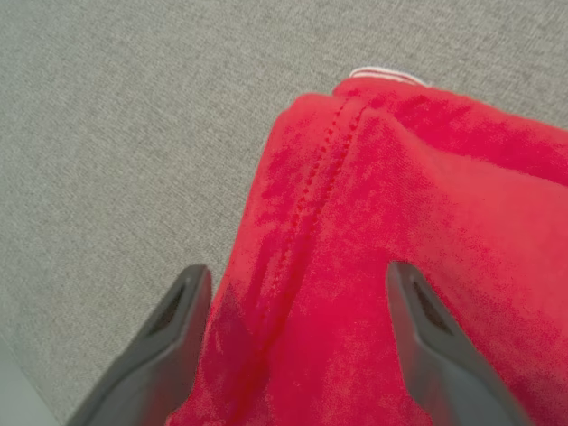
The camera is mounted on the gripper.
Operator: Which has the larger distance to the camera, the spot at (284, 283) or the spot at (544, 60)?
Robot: The spot at (544, 60)
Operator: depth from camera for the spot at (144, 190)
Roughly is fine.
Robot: Roughly 20 cm
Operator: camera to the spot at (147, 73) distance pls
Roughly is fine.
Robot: Roughly 22 cm
